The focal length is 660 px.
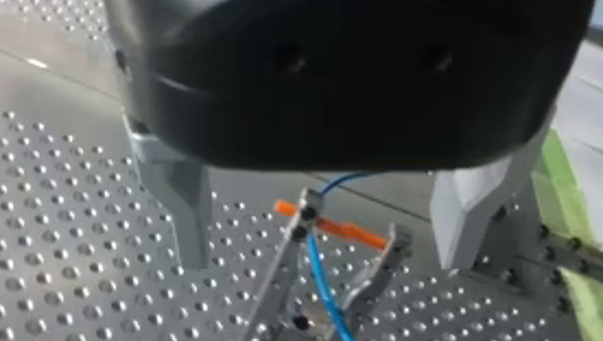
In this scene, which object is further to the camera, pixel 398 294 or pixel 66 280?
pixel 398 294

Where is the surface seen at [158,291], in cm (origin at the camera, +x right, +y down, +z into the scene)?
(-7.7, 6.5, 35.2)

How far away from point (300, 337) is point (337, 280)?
216mm

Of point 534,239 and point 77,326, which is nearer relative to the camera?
point 77,326

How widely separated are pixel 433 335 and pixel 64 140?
26.4cm

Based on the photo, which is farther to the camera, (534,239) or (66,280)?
(534,239)

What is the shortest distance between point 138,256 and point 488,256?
25.7 centimetres

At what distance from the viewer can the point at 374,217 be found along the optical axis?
0.485m

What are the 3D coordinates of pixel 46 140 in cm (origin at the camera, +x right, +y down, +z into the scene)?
(-16.4, -1.9, 42.5)

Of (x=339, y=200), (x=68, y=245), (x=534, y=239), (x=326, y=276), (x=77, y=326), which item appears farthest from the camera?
(x=534, y=239)

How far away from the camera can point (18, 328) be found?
303mm

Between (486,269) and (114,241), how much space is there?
260 millimetres

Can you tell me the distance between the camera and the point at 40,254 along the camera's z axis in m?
0.345

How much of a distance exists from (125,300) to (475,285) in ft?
0.803

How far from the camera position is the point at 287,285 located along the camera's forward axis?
19.0cm

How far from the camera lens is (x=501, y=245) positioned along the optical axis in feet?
1.674

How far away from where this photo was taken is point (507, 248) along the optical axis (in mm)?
513

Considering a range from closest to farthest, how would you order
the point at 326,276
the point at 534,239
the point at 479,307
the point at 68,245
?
1. the point at 68,245
2. the point at 326,276
3. the point at 479,307
4. the point at 534,239

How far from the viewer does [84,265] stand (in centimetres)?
34.9

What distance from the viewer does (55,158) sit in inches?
16.15

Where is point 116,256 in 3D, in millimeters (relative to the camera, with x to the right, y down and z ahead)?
(-102, 48, 362)

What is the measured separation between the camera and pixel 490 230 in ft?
1.699

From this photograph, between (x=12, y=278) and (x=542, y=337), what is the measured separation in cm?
33.1
